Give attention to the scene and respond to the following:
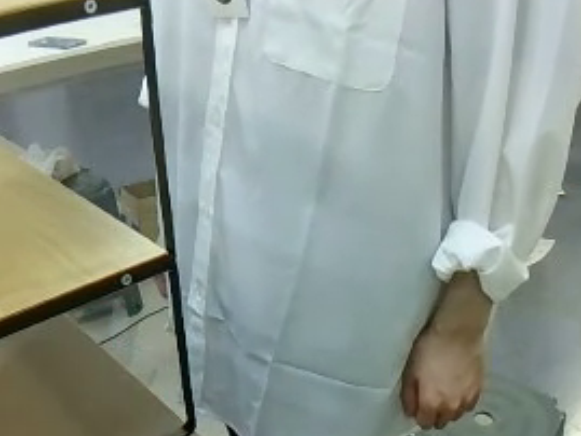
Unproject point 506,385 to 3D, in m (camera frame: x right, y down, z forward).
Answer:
(0.399, 0.297, 1.366)

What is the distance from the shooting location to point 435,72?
1.974ft

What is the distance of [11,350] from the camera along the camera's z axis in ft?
2.30

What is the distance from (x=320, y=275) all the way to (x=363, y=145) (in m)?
0.13

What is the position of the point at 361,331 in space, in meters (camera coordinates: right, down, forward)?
(0.065, 0.101, 0.694)

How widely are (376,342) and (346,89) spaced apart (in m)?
0.23

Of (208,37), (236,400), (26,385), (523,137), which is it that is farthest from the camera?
(236,400)

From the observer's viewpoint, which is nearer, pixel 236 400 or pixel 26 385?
pixel 26 385

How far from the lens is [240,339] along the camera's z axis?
767 millimetres

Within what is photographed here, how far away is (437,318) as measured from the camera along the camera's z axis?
67.0 cm

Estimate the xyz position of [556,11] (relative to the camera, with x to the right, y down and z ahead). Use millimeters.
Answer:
(196, -157, 545)

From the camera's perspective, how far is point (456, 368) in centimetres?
65.7

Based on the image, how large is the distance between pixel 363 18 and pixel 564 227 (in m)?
2.50

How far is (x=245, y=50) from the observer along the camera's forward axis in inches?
26.80

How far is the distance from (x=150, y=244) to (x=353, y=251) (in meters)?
0.20

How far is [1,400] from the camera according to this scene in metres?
0.63

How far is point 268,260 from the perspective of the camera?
715mm

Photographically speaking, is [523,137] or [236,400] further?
[236,400]

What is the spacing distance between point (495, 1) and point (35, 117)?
3933 millimetres

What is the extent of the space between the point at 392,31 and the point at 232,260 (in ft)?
0.90

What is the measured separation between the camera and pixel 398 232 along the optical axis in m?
0.65

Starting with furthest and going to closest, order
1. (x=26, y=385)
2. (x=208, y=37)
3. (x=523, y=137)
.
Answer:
(x=208, y=37) > (x=26, y=385) > (x=523, y=137)
